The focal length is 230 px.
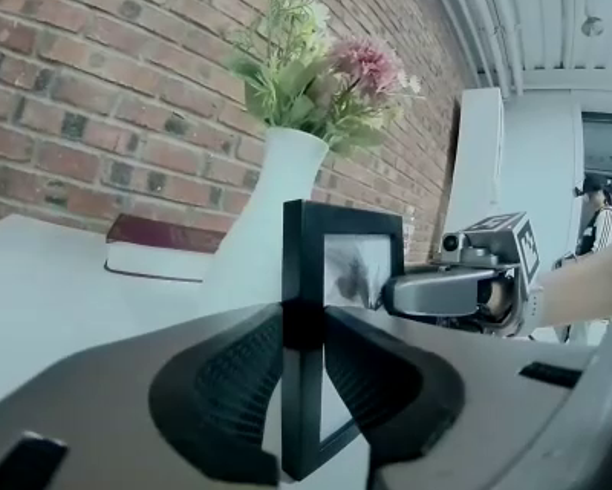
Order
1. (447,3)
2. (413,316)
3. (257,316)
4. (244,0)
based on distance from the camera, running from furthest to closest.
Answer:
(447,3), (244,0), (413,316), (257,316)

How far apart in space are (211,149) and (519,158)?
289.7 centimetres

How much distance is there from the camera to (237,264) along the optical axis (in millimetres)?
179

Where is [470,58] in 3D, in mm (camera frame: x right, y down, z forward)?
(1618, -1664, 1442)

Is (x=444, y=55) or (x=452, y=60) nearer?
(x=444, y=55)

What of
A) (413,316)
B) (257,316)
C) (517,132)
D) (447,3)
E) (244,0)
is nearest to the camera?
(257,316)

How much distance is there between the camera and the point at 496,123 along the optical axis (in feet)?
3.50

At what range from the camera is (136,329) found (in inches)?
7.54

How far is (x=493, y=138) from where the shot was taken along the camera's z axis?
1.10 m

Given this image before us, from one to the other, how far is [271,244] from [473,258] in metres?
0.19

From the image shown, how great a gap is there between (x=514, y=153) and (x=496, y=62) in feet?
3.33

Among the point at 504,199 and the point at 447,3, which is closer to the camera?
the point at 447,3

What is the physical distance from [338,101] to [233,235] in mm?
139

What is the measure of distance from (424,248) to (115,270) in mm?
1492

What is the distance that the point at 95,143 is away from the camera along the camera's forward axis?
11.26 inches

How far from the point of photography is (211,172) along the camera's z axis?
441 mm

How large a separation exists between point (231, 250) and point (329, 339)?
0.10 m

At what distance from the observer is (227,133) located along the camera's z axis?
1.414 ft

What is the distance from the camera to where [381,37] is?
629 mm

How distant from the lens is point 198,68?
34.0 centimetres

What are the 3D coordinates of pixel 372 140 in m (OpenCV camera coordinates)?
(0.068, -0.103, 0.210)

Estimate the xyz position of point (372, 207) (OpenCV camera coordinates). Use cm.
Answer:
(25.6, -13.8, 85.9)

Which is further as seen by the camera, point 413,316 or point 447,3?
point 447,3
